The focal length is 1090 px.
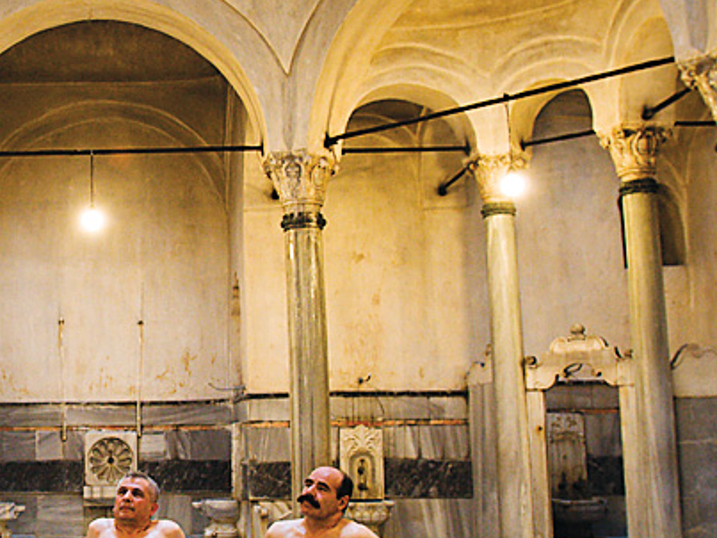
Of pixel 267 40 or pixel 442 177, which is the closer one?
pixel 267 40

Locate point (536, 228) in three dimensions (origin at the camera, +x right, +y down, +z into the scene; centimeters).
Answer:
(218, -51, 1560)

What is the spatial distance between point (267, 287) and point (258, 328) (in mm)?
568

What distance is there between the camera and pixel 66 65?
49.1 feet

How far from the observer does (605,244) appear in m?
15.5

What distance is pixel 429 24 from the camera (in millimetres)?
13080

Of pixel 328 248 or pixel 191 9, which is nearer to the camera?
pixel 191 9

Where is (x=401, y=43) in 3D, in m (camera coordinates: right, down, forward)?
(0.38, -2.56, 13.06)

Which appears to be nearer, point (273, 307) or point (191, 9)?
point (191, 9)

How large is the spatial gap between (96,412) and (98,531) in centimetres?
979

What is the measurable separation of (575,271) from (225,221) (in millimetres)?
4706

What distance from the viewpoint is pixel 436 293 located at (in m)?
15.4

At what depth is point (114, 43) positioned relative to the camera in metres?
14.8

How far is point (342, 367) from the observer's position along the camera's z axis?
48.6ft

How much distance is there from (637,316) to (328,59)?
3.92 meters

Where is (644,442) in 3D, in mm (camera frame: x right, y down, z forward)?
(2572, 1673, 11442)

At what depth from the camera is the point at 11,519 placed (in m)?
13.2

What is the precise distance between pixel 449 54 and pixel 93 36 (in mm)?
4842

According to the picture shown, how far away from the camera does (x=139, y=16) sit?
11.6 m

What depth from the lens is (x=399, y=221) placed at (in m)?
15.5

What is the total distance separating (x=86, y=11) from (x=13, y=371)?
5.85 meters
